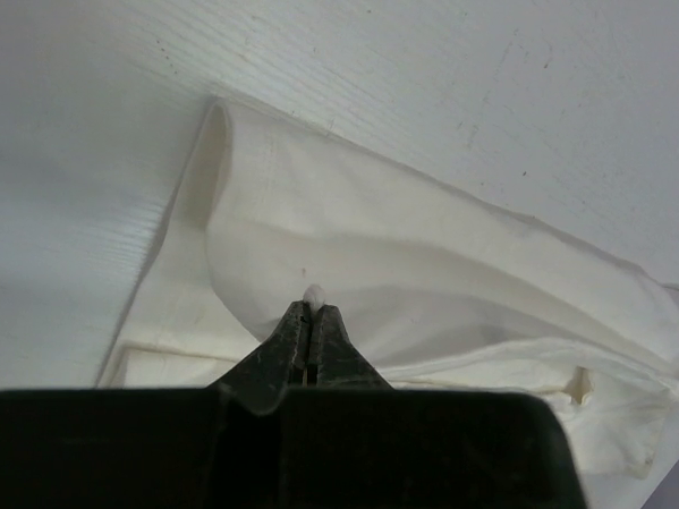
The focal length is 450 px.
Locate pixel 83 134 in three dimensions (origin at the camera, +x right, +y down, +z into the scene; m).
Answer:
(-0.098, -0.046, 0.169)

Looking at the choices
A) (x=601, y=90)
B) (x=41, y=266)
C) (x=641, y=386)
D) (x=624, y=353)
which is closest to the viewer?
(x=41, y=266)

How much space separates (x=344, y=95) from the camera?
0.686 ft

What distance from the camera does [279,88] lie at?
0.195m

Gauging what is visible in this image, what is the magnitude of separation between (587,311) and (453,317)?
0.144 metres

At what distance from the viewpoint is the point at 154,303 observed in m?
0.206

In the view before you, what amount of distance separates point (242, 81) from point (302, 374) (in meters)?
0.140

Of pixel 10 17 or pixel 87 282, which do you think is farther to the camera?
pixel 87 282

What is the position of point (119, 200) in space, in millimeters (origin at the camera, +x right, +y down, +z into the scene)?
(-92, -23, 184)

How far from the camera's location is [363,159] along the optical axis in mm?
225

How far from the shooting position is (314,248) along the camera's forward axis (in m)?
0.236

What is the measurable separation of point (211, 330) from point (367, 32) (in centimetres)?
16.1

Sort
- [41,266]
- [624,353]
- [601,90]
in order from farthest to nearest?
[624,353], [601,90], [41,266]

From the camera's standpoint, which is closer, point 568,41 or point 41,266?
point 41,266

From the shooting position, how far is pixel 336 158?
0.715 feet

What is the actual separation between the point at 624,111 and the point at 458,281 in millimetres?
161

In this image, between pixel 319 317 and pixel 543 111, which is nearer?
pixel 319 317

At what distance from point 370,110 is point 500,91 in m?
0.083

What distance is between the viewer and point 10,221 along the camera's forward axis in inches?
6.66

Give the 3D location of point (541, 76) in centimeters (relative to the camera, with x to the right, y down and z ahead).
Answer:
(11.6, -10.2, 25.8)

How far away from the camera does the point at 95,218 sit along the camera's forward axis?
0.182m

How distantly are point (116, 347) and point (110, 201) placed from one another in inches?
2.77

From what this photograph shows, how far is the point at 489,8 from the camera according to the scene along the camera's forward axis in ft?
0.740
